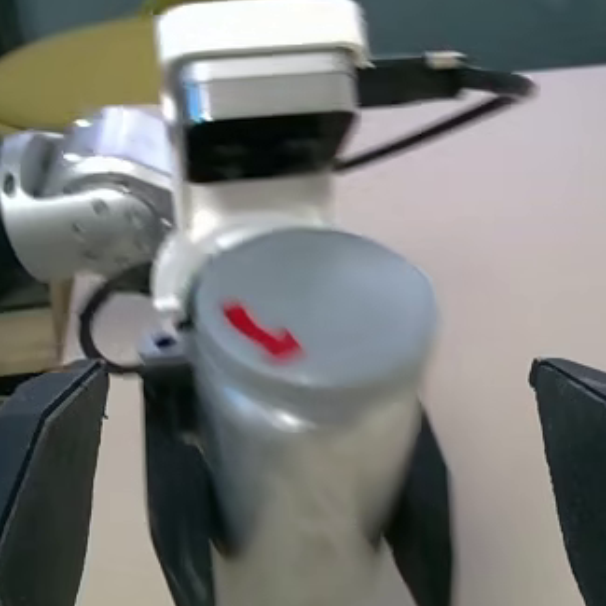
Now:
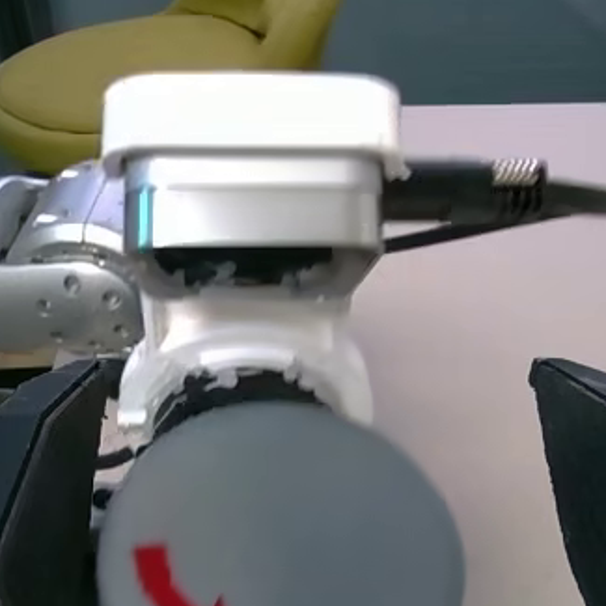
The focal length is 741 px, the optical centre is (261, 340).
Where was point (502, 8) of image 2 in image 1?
out of view
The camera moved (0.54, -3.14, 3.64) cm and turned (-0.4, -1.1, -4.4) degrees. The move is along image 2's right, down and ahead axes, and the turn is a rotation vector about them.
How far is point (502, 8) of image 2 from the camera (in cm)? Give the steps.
In image 1: out of view, so can't triangulate
Depth: about 124.6 cm
